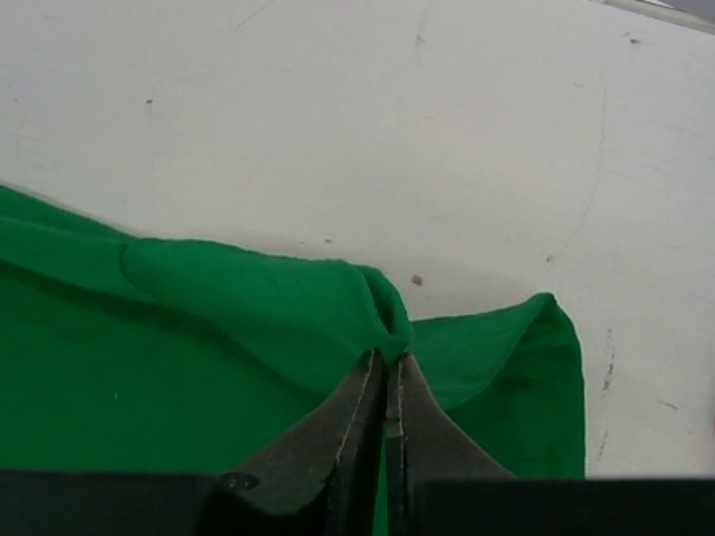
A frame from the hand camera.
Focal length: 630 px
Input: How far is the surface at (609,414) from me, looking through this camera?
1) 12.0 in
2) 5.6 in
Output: 1
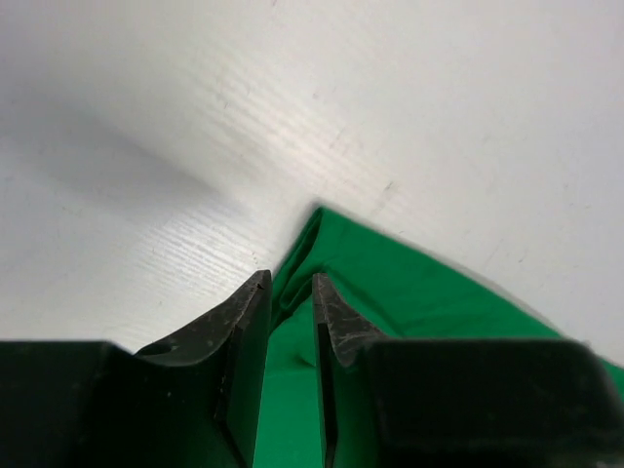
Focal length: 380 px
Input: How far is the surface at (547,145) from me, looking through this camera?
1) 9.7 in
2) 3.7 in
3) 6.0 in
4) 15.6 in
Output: 1
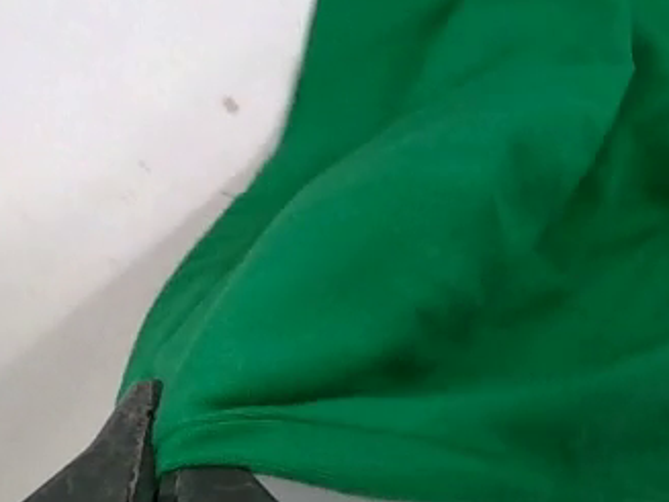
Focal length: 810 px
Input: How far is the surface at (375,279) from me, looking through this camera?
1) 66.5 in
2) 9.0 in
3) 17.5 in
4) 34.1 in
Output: 2
